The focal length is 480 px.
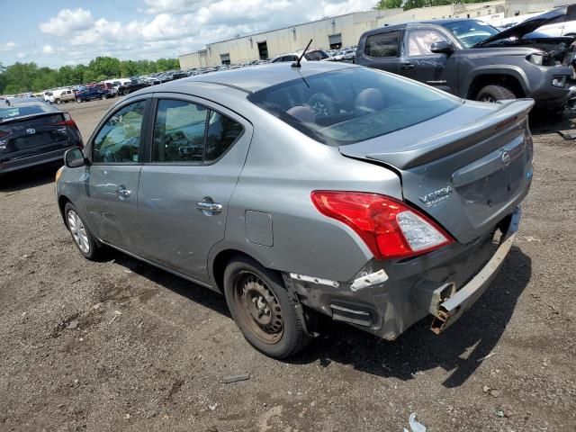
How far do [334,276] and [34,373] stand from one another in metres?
2.42

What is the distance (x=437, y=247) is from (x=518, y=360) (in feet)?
3.25

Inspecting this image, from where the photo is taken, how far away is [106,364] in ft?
11.0

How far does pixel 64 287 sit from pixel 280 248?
3111mm

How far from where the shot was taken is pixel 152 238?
369 centimetres

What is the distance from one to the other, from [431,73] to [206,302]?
21.0 feet

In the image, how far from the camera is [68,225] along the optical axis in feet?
17.8

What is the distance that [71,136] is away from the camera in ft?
31.6

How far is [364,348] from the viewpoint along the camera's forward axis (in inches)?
121

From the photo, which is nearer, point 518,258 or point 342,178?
point 342,178

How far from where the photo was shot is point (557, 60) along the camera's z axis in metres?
7.30

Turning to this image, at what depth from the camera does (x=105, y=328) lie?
152 inches

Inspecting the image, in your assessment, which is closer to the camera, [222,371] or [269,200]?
[269,200]

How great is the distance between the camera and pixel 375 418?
2486 millimetres

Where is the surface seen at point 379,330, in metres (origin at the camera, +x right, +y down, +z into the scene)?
(0.46, 0.58, 2.42)

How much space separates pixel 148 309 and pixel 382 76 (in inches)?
106

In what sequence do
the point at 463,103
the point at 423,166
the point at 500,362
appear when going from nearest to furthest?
1. the point at 423,166
2. the point at 500,362
3. the point at 463,103

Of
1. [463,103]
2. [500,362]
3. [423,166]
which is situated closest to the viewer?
[423,166]

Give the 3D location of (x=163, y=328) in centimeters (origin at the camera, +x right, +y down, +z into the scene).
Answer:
(-96, 87, 370)

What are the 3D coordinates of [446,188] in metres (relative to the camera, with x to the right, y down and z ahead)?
(0.78, -0.13, 2.35)

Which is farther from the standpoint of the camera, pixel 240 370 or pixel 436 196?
pixel 240 370

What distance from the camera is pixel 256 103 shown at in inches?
114

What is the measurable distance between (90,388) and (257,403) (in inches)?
46.7
